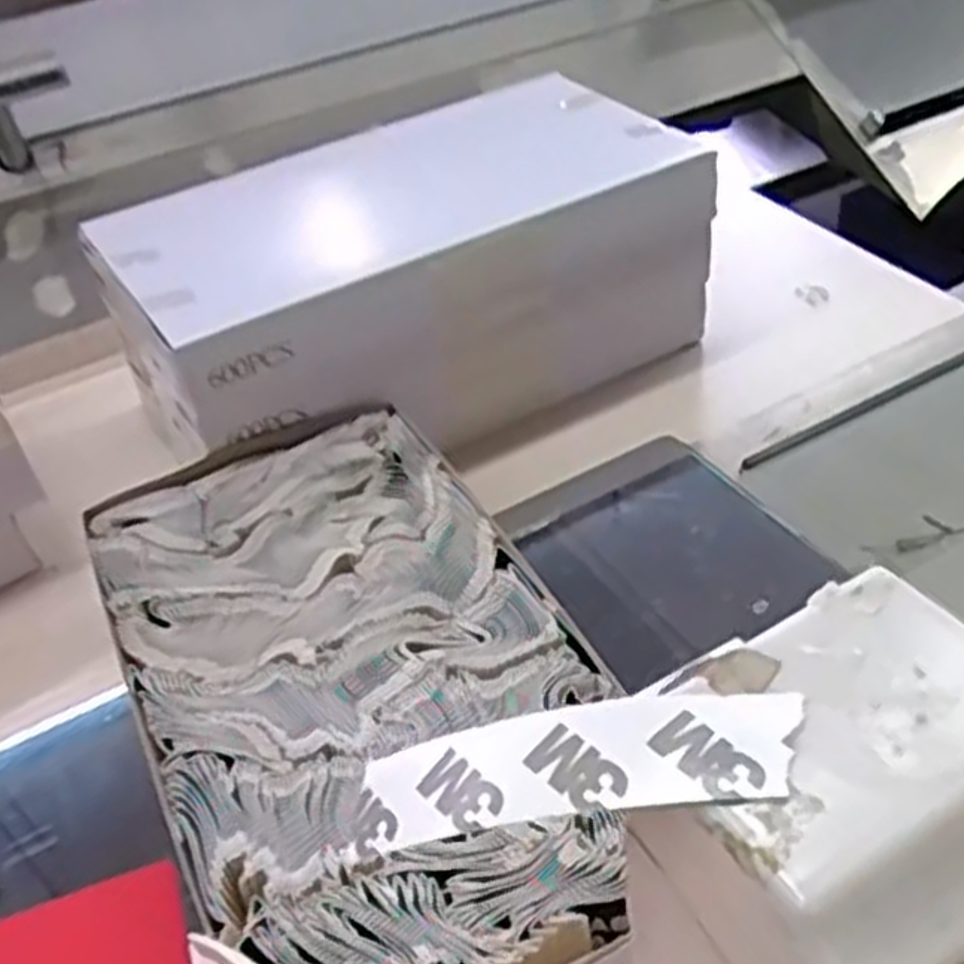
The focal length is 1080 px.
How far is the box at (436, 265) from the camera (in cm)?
62.3
